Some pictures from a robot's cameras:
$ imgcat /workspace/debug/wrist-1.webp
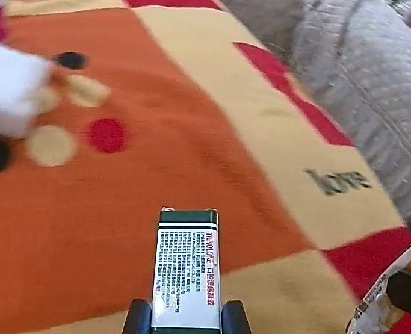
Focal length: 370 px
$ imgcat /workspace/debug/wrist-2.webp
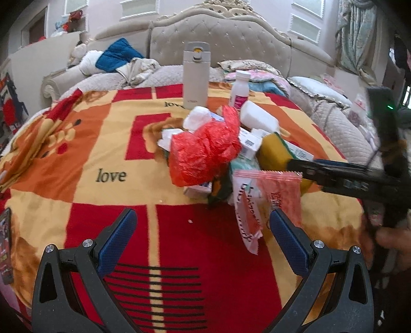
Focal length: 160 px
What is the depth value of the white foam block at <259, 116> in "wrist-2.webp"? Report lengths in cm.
~28.1 cm
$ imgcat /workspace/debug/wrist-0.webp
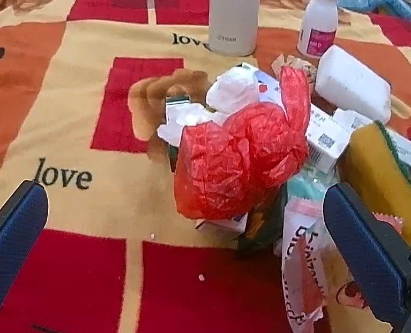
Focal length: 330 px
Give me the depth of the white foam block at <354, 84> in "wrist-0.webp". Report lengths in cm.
~29.4 cm
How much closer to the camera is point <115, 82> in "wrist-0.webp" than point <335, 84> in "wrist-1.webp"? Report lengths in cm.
69.9 cm
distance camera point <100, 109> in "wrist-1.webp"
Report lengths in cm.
~26.0 cm
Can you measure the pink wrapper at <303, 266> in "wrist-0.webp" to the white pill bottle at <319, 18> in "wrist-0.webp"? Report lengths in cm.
~32.2 cm
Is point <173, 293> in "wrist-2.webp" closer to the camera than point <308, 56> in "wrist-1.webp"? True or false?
true
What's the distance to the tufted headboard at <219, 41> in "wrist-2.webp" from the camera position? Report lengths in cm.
~111.1 cm
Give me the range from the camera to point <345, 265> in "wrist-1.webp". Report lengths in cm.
~21.1 cm
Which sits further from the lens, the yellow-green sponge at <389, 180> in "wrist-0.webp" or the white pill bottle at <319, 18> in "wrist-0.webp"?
the white pill bottle
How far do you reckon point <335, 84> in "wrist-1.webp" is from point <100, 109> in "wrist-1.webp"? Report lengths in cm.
~93.3 cm
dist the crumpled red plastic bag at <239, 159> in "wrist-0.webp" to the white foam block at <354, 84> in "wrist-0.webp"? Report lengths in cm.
~17.7 cm
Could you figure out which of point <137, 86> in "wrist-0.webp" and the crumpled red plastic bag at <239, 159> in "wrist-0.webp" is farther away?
point <137, 86> in "wrist-0.webp"
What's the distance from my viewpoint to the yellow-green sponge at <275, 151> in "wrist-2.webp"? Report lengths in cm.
~19.7 cm
